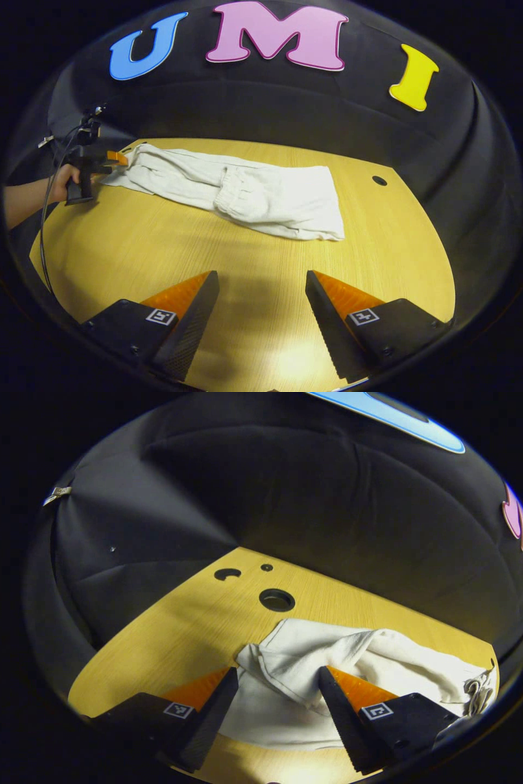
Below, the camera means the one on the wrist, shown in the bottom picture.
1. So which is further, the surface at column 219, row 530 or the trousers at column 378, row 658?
My answer is the surface at column 219, row 530.
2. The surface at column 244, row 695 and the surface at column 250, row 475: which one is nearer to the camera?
Pretty sure it's the surface at column 244, row 695.
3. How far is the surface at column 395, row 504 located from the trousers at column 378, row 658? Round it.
That's roughly 23 cm.
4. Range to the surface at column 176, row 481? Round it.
That's 25 cm.
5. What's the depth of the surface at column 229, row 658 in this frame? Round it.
About 16 cm from the camera.
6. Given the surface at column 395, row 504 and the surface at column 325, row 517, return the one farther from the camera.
The surface at column 325, row 517 is farther.
